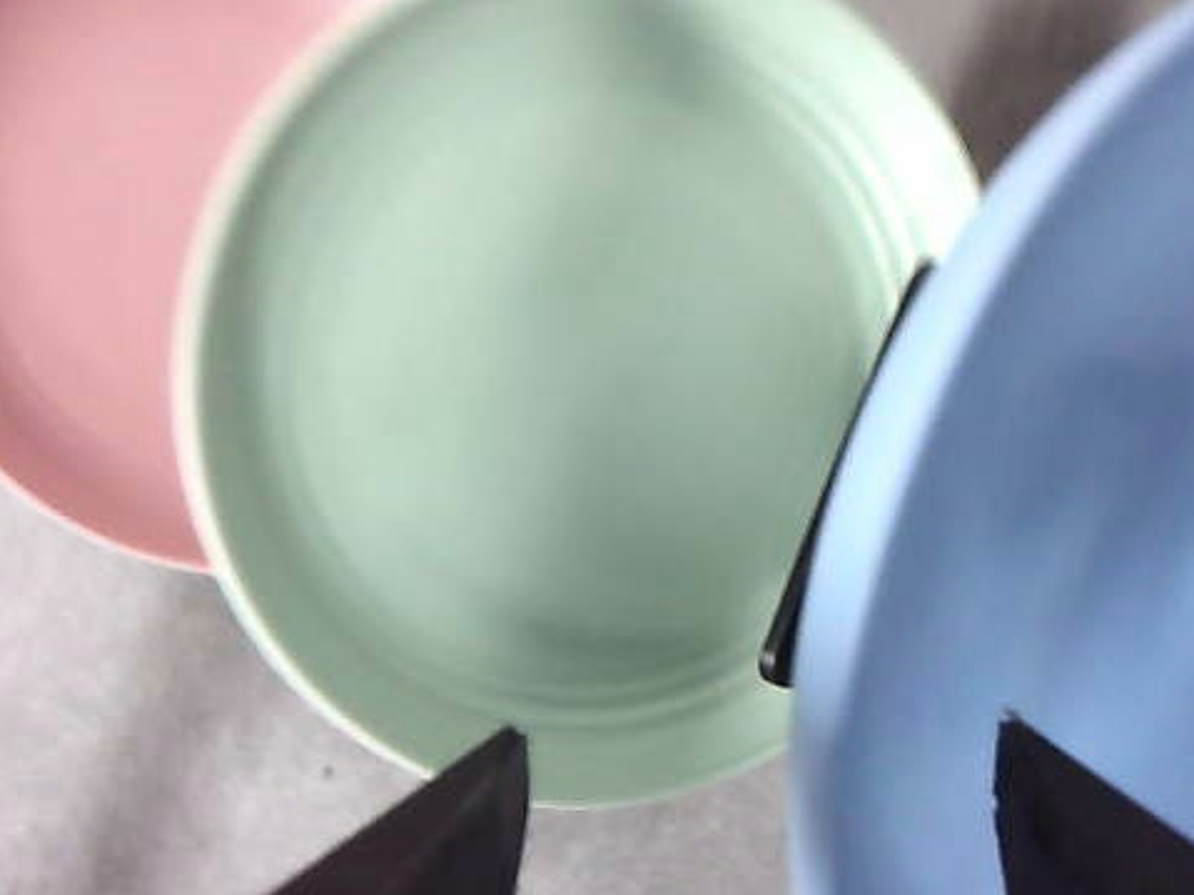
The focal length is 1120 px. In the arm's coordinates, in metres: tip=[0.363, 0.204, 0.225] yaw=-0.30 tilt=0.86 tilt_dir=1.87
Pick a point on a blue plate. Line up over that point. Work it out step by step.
Blue plate: at (1137, 522)
Going straight down, the gripper lands at: (848, 772)
Offset right in the picture ≈ 0.023 m
Offset up in the picture ≈ 0.043 m
Picture right, in the arm's axes = (cos(yaw), sin(yaw)) = (cos(-0.30), sin(-0.30)) = (0.955, -0.296)
Picture up, in the arm's axes = (-sin(yaw), cos(yaw)) = (0.296, 0.955)
Move = offset right × picture right + offset up × picture up = 0.023 × (0.955, -0.296) + 0.043 × (0.296, 0.955) = (0.035, 0.034) m
Target = tip + move = (0.363, 0.204) + (0.035, 0.034) = (0.398, 0.238) m
Distance to move = √(0.035² + 0.034²) = 0.049 m
Lined up before the move (within 0.02 m)? 0.049 ≥ 0.02, so no
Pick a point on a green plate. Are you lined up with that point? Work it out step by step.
Green plate: at (562, 375)
Going straight down, the gripper lands at: (848, 772)
Offset right in the picture ≈ -0.103 m
Offset up in the picture ≈ 0.095 m
Picture right, in the arm's axes = (cos(yaw), sin(yaw)) = (cos(-0.30), sin(-0.30)) = (0.955, -0.296)
Picture up, in the arm's axes = (-sin(yaw), cos(yaw)) = (0.296, 0.955)
Move = offset right × picture right + offset up × picture up = -0.103 × (0.955, -0.296) + 0.095 × (0.296, 0.955) = (-0.070, 0.121) m
Target = tip + move = (0.363, 0.204) + (-0.070, 0.121) = (0.293, 0.325) m
Distance to move = √((-0.070)² + 0.121²) = 0.140 m
Lined up (within 0.02 m)? 0.140 ≥ 0.02, so no
